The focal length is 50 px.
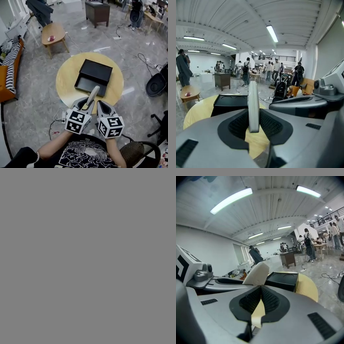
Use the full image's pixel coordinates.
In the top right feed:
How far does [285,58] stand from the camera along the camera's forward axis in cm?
415.7

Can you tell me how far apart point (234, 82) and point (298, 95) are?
375.9 cm

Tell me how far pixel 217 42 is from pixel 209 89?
3239 mm

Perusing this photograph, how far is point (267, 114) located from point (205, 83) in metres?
4.05

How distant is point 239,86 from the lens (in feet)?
9.47

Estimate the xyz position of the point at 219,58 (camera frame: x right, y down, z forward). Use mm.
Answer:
(-3822, -2497, 4003)

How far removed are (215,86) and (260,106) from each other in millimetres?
2891

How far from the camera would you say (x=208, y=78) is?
252.6cm

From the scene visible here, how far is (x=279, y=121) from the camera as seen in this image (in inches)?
2.56

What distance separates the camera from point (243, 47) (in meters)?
3.82

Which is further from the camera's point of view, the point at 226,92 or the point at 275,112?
the point at 226,92

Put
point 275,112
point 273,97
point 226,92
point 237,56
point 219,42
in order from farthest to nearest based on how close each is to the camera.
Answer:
point 237,56 → point 219,42 → point 226,92 → point 273,97 → point 275,112

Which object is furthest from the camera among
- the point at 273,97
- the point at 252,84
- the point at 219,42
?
the point at 219,42

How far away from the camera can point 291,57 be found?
3973 millimetres

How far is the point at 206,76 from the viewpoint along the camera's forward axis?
7.852 ft

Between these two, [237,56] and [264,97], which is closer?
[264,97]

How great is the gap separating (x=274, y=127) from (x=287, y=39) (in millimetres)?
3851

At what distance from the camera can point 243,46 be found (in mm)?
3653

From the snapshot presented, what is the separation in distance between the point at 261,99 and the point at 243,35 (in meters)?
3.40

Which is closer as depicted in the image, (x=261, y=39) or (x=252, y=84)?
(x=252, y=84)

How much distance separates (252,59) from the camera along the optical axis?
15.984ft

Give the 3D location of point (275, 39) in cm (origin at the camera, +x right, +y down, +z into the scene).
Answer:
(76.4, -210.7, 209.5)

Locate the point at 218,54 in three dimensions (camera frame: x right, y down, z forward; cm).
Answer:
(-383.7, -280.1, 389.9)
